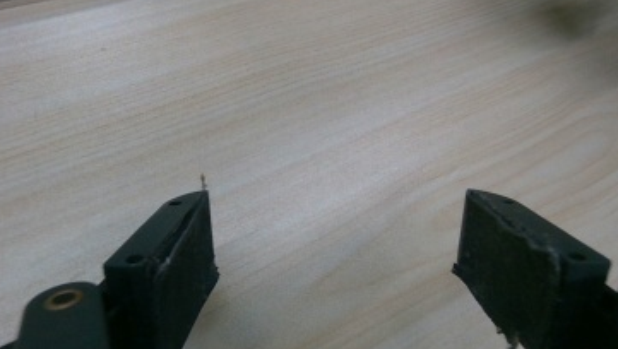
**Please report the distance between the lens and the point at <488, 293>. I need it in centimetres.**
8.3

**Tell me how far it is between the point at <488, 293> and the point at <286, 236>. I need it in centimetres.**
6.2

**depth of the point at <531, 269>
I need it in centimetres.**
6.9

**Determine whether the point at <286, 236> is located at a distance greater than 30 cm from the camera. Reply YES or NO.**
NO

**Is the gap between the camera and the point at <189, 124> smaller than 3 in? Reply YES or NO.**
NO

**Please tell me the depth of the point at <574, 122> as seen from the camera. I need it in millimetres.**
167

